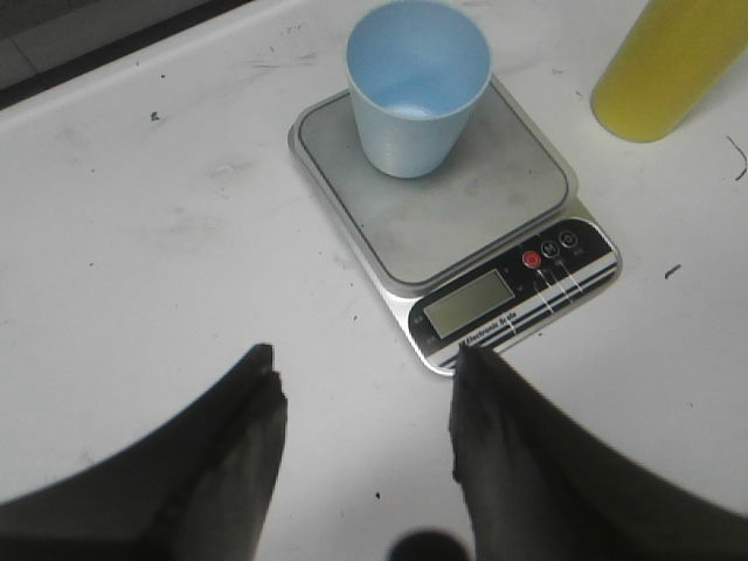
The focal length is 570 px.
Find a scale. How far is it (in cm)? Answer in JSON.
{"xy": [479, 250], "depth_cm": 34.5}
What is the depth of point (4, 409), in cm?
33.6
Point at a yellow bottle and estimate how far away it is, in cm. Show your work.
Pixel: (681, 43)
Edge pixels: (633, 26), (706, 90)
Size in pixels = sqrt((706 - 633)**2 + (90 - 26)**2) = 97 px
Actual size ~ 6.2 cm
Distance = focal length * actual size / size in pixels = 570 * 6.2 / 97 = 36.4 cm
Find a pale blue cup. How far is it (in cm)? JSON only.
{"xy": [416, 53], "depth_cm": 32.4}
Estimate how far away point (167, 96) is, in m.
0.42
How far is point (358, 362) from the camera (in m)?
0.35
